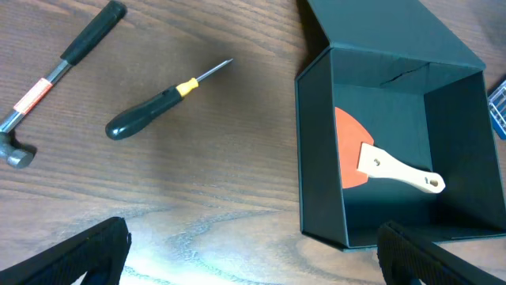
Q: If the wrist camera rolled 180 degrees about its lens axis, on which side of the hammer located at 18,157 would the screwdriver located at 127,123 appear, left or right?
A: Left
Q: Does a tool sliding straight from the orange blade located at 353,134 to the hammer located at 18,157 move toward the image's right edge?
A: No
Q: To centre the screwdriver located at 127,123 by trimming the frame, which side should I trim, right or left?
A: Right
Q: Reading the photo right to left like a line of Arabic text, do you come to the orange blade located at 353,134 after or before the photo's centre?
A: Before
